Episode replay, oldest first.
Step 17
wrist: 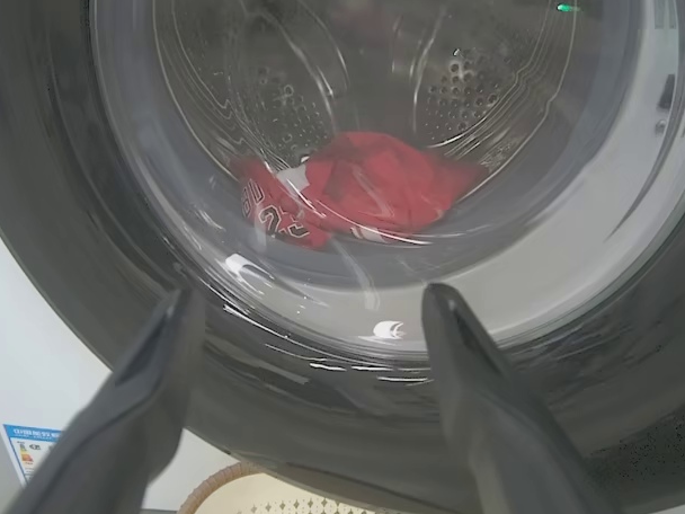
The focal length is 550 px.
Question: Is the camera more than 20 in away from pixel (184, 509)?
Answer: no

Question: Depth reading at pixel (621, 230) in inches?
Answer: 15.1 in

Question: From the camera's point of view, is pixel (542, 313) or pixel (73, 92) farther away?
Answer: pixel (542, 313)

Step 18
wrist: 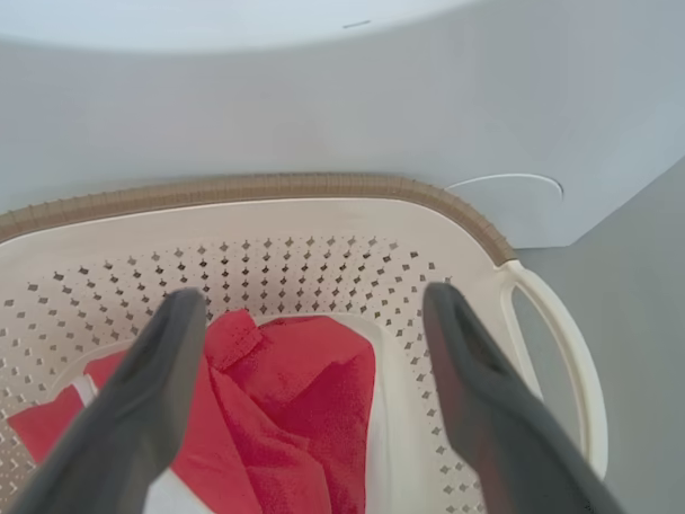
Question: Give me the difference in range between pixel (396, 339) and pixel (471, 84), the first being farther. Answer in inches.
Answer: 5.5 in

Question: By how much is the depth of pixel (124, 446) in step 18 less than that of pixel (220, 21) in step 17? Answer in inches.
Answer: 11.0 in

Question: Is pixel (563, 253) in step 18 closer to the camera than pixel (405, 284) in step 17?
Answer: no

